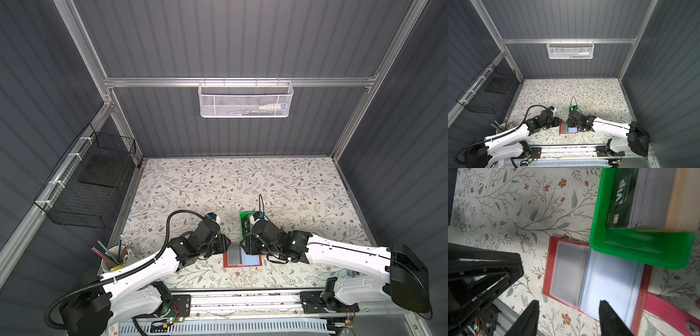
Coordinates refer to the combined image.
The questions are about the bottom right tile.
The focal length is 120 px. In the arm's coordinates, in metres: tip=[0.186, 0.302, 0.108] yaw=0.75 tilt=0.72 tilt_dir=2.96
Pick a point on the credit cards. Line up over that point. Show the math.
Credit cards: pixel (633, 199)
Spot straight below the gripper: (595, 281)
Offset right in the image ≈ 0.053 m
Offset up in the image ≈ 0.092 m
Image right, in the arm's axes = (cos(yaw), sin(yaw)) = (cos(0.75), sin(0.75)) = (0.732, 0.682)
Image up, in the arm's axes = (-sin(yaw), cos(yaw)) = (-0.682, 0.732)
Move = offset right × image right + offset up × image up = 0.053 × (0.732, 0.682) + 0.092 × (-0.682, 0.732) = (-0.024, 0.103) m
Target = tip + move = (0.186, 0.302) + (-0.024, 0.103) = (0.162, 0.405) m
Length of the move = √((-0.024)² + 0.103²) = 0.106 m
Lined up before moving (within 0.02 m)? 0.106 ≥ 0.02, so no
